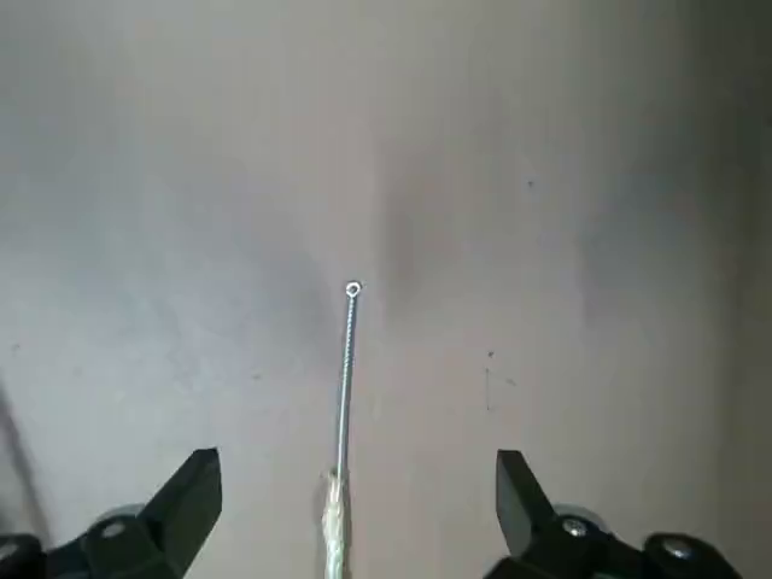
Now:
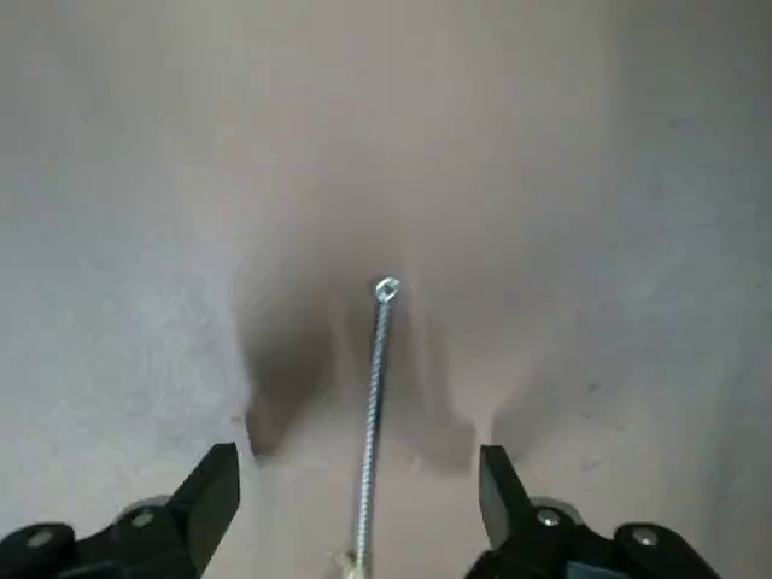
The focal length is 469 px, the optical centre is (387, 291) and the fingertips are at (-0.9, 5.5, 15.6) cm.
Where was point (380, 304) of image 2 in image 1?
[349, 298]
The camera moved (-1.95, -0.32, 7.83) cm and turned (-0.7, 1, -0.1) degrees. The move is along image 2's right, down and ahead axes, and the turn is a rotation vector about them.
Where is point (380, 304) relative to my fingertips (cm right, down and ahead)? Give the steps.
In image 1: (349, 298)
Lens distortion: small
Corrected for the turn = (349, 298) rotated by (0.7, -1, 0.1) degrees = (341, 292)
Parallax in x = 341 - 380 = -39 px
Pixels from centre = 341 - 387 = -46 px
Depth = (focal length * move right - pixels from centre * move ahead) / parallax = (469 * (-1.95) - (-46) * 7.83) / (-39) = (-914.55 - (-360.18)) / (-39) = -554.37 / (-39) = 14.2 cm
Right of the camera = (x - centre x) * depth / focal length = (380 - 387) * 14.2 / 469 = -0.2 cm
Down from the camera = (y - centre y) * depth / focal length = (304 - 291) * 14.2 / 469 = 0.4 cm
Offset = (right, down, depth) - fingertips = (-0.2, 0.4, 14.2) - (-0.9, 5.5, 15.6) = (0.7, -5.1, -1.4) cm
Between the fingers? no
